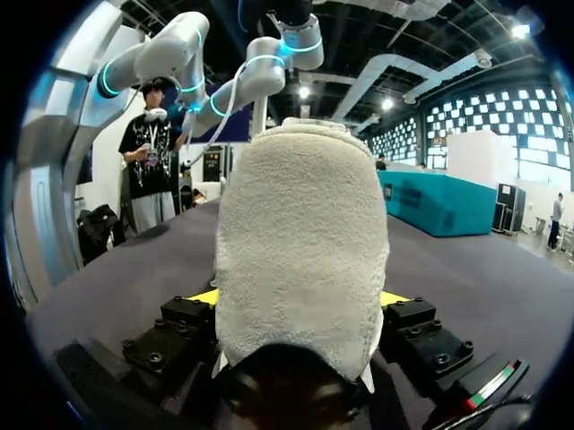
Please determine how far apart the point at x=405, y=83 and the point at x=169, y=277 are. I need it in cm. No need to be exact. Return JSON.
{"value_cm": 734}
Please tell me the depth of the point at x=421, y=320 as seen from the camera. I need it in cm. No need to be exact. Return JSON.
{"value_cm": 7}
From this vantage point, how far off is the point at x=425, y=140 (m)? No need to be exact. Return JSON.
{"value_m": 5.04}
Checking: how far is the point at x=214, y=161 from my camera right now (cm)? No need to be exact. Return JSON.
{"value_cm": 417}
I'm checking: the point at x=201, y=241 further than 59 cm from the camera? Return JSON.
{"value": false}
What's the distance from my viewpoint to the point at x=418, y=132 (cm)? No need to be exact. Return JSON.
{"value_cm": 521}
